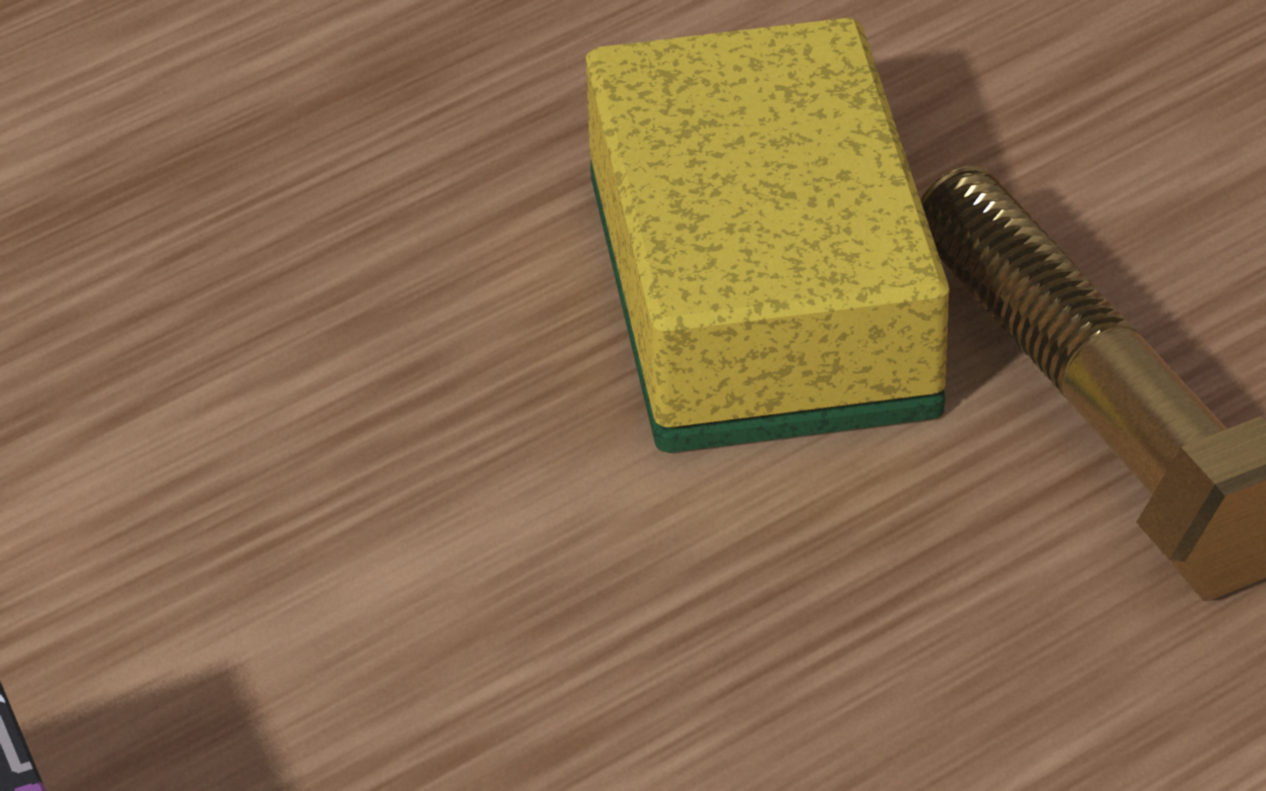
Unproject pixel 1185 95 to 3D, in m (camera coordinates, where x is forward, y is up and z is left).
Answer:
(0.915, 0.066, -0.121)

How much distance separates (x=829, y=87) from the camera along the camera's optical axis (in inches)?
33.99

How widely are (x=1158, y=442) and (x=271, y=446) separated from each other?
0.178 metres

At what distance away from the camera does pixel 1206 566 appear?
790 mm

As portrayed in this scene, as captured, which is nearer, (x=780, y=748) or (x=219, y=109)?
(x=780, y=748)

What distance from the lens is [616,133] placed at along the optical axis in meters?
0.854

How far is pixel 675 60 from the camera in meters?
0.871

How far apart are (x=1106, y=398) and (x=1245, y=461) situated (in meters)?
0.038

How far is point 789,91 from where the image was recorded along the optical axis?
0.863 metres

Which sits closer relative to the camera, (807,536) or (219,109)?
(807,536)

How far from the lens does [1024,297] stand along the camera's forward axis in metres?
0.836

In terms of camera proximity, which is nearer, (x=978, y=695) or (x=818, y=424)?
(x=978, y=695)

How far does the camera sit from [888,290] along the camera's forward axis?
816mm

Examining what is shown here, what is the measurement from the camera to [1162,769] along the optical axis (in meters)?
0.769

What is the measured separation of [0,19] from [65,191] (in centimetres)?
6.5

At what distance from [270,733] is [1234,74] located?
0.279 m

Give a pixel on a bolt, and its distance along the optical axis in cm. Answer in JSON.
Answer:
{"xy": [1112, 384], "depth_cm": 81.2}

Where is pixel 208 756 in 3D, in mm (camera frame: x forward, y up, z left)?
(777, -67, 79)
